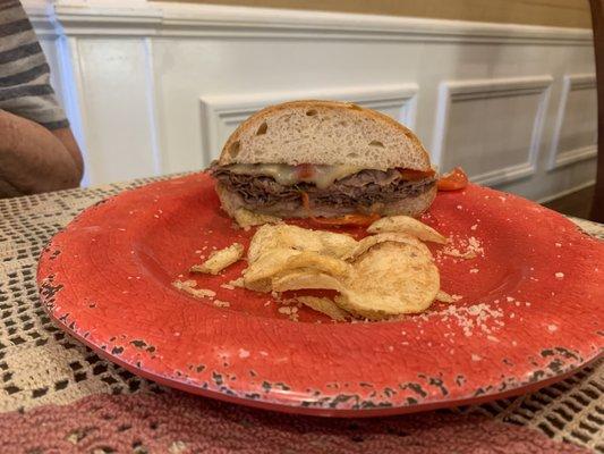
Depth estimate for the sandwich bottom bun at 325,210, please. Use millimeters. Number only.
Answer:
443
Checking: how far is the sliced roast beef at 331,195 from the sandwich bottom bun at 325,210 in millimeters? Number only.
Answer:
10
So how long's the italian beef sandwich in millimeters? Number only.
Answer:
119
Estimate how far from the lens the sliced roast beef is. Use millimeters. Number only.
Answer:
439
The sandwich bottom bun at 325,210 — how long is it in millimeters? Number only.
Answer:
113
